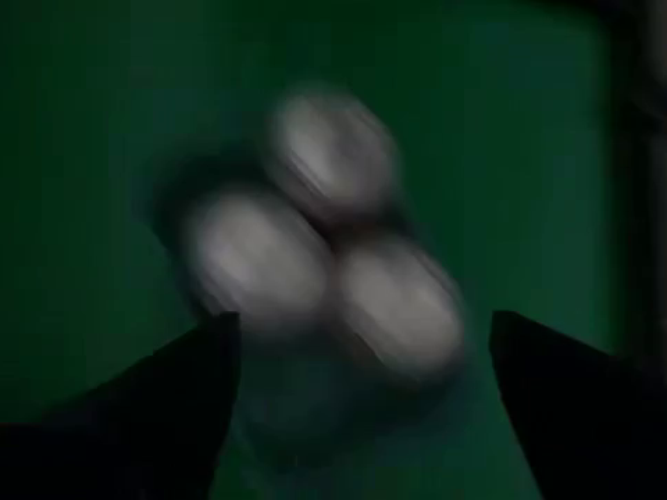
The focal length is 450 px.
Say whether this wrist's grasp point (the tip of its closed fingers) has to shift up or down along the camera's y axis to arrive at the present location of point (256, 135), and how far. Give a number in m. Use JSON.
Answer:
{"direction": "up", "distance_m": 0.108}

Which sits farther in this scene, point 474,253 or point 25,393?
point 474,253

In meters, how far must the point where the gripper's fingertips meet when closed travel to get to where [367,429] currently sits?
0.24

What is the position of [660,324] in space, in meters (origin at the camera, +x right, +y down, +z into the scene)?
(0.276, 0.063, 0.392)

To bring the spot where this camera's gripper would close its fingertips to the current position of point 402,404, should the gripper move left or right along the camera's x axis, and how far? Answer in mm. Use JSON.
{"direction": "right", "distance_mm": 46}

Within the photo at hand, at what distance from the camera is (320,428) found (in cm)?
31.6

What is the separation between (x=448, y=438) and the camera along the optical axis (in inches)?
13.47

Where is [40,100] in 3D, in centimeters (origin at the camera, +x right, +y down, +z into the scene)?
(-20.9, -10.7, 30.9)

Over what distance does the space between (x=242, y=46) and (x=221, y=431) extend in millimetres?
342

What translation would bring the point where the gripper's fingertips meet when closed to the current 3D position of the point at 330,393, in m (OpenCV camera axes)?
(-0.007, 0.083, 0.212)

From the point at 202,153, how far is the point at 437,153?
19.4cm

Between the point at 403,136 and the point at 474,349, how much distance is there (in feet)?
0.60

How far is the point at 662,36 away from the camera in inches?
18.42

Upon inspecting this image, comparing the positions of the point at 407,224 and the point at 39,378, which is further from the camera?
the point at 407,224

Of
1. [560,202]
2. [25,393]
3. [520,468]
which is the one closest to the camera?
[25,393]

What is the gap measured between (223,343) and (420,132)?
0.34 metres

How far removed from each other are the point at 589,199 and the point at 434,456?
0.27 meters

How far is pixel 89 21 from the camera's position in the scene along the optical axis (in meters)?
0.33

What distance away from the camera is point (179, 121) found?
0.33m

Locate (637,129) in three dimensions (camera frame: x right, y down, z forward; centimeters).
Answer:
(28.9, -11.5, 44.4)

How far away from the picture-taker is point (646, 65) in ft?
1.50

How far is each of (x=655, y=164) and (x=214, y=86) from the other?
403 millimetres

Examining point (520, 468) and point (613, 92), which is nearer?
point (520, 468)

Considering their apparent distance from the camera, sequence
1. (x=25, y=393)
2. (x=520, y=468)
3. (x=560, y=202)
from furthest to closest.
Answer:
1. (x=560, y=202)
2. (x=520, y=468)
3. (x=25, y=393)

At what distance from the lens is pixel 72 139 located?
0.31 meters

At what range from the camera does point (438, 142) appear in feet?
1.28

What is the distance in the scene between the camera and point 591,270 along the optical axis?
15.99 inches
